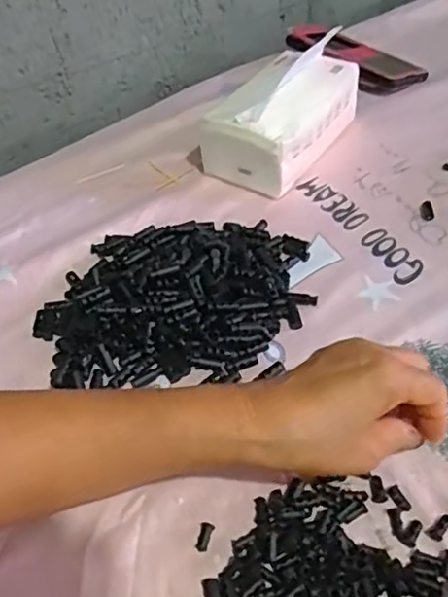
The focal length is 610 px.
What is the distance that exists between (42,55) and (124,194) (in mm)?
368

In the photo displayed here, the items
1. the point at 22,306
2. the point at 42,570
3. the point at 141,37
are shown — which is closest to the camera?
the point at 42,570

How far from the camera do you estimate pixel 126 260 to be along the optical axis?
515 millimetres

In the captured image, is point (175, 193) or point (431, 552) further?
point (175, 193)

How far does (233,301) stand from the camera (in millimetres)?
478

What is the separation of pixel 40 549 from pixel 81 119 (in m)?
0.708

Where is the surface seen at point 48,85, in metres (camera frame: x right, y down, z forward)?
(-0.250, -0.302, 0.874)

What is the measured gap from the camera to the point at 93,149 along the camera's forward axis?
25.59 inches

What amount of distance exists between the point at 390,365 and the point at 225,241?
8.82 inches

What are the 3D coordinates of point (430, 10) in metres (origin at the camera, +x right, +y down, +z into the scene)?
(0.270, -0.378, 0.829)

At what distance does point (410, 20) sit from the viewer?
80.8cm

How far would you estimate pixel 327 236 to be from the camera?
55.3 cm

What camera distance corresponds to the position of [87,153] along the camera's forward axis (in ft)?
2.113

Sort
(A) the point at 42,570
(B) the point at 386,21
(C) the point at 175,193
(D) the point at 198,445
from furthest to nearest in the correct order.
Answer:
(B) the point at 386,21 > (C) the point at 175,193 > (A) the point at 42,570 > (D) the point at 198,445

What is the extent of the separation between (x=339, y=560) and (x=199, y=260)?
252 mm

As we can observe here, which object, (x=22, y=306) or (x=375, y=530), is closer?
(x=375, y=530)

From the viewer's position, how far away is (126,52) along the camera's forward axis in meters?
0.906

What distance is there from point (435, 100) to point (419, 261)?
26.2cm

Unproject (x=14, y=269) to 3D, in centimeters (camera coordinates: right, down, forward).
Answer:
(-18.4, -2.5, 53.1)

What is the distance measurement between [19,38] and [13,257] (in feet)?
1.366

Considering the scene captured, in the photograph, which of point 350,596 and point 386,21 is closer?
point 350,596

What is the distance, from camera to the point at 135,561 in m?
0.360

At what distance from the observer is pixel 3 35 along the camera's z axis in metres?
0.800
